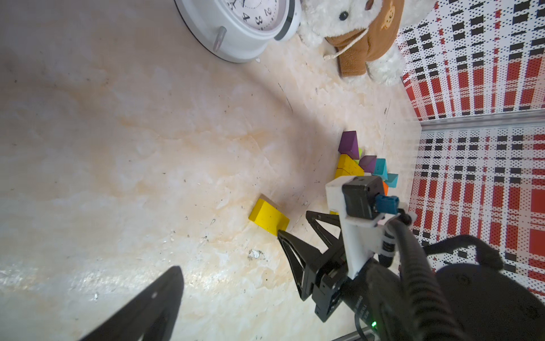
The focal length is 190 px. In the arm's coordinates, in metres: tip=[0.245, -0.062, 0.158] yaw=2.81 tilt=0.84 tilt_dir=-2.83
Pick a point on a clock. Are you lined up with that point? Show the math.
Clock: pixel (244, 44)
Spot straight below the gripper: (185, 218)
Offset right in the picture: about 0.046 m
Offset up in the picture: about 0.170 m
Picture right, in the arm's axes = (cos(yaw), sin(yaw)) = (cos(2.81), sin(2.81)) = (-0.946, 0.326)
Picture up, in the arm's axes = (-sin(yaw), cos(yaw)) = (-0.326, -0.946)
Move = offset right * picture right + offset up * picture up = 0.046 * (-0.946, 0.326) + 0.170 * (-0.326, -0.946) = (-0.099, -0.146) m
Goal = tip + move = (0.245, -0.062) + (-0.099, -0.146) = (0.146, -0.208) m
Distance to move = sqrt((-0.099)^2 + (-0.146)^2) = 0.176 m
Lined up (within 0.02 m)? 0.176 >= 0.02, so no
